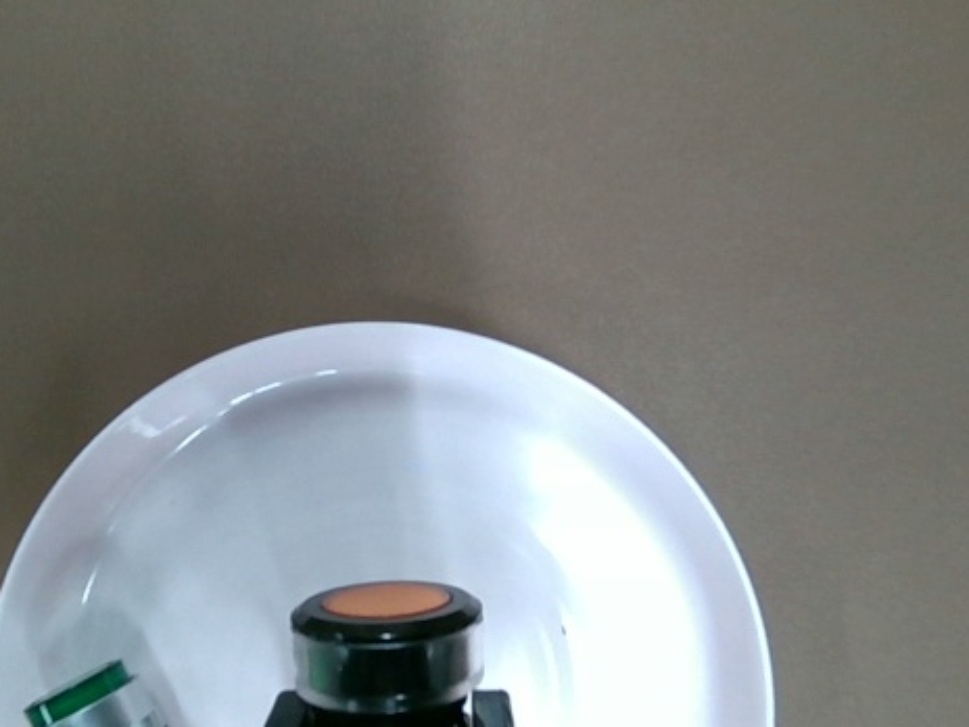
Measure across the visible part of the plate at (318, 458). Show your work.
Real span: about 17.2 cm
Edges: (6, 578), (746, 576)
Span in the image = sqrt((746 - 6)^2 + (578 - 576)^2) = 740 px
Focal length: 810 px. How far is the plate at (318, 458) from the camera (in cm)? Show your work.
Distance = focal length * real span / span in the image = 810 * 17.2 / 740 = 18.8 cm
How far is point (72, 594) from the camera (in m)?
0.194
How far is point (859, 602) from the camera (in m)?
0.207
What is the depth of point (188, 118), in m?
0.203
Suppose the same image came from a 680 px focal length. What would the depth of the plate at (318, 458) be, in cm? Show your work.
Distance = focal length * real span / span in the image = 680 * 17.2 / 740 = 15.8 cm
